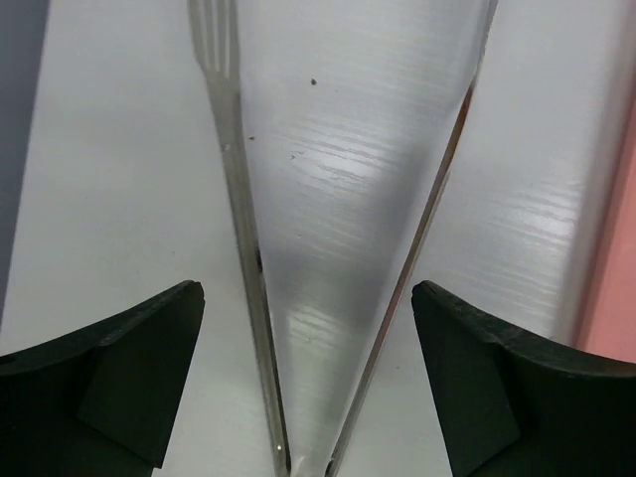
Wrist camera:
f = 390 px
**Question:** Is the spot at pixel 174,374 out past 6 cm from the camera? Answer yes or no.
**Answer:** yes

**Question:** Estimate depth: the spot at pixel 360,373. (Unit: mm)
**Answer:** The spot at pixel 360,373 sits about 189 mm away.

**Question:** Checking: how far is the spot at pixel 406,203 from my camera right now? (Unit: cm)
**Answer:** That's 17.4 cm.

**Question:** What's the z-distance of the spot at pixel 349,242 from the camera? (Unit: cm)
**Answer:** Somewhere near 18.2 cm.

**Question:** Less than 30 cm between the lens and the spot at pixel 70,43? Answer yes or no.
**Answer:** yes

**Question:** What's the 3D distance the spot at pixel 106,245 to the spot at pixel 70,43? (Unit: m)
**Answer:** About 0.104 m apart.

